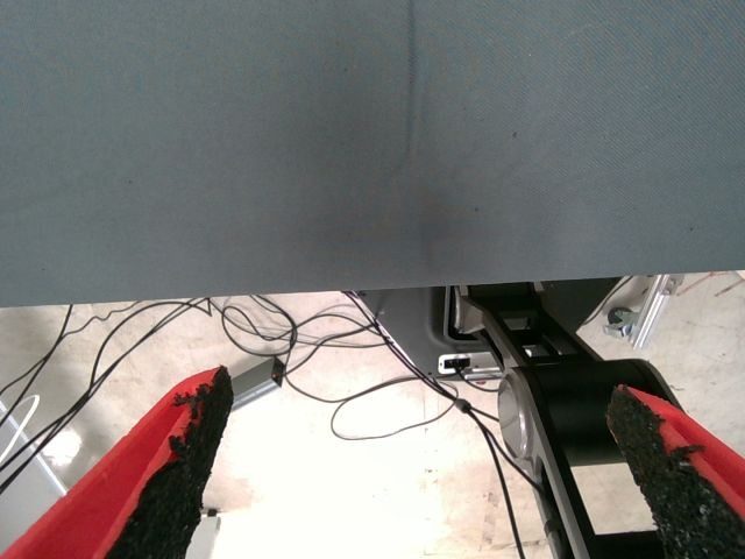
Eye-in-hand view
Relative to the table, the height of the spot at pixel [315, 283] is 0 millimetres.
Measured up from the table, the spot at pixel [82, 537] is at 160 millimetres.
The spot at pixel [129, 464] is 149 millimetres above the table.
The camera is 194 millimetres above the table.
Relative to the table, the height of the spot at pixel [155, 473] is 151 millimetres.
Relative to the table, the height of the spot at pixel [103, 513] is 157 millimetres.
